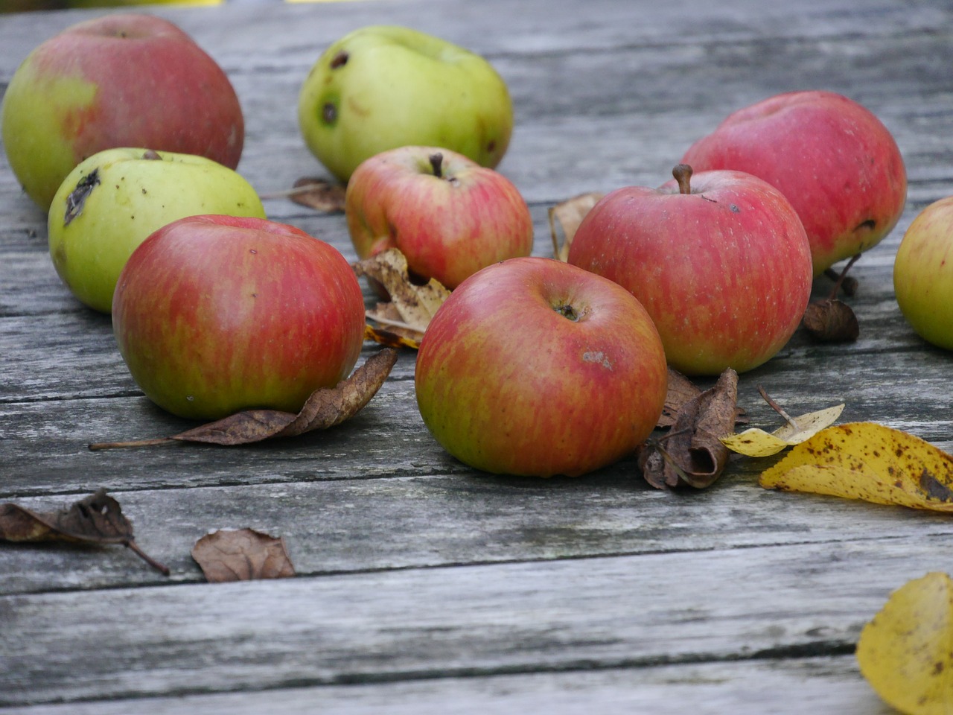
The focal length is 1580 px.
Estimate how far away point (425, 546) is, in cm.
38.8
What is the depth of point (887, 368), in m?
0.49
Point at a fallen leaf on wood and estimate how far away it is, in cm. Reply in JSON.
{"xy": [287, 422], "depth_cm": 43.8}
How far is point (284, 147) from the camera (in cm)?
74.7
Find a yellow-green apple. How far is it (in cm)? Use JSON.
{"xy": [540, 370], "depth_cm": 40.3}
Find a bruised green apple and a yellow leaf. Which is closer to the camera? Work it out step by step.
Bruised green apple: pixel (132, 211), depth: about 50.9 cm
Yellow leaf: pixel (782, 434), depth: about 43.2 cm
Compare the depths: 43.2 < 50.9
Closer to the camera: yellow leaf
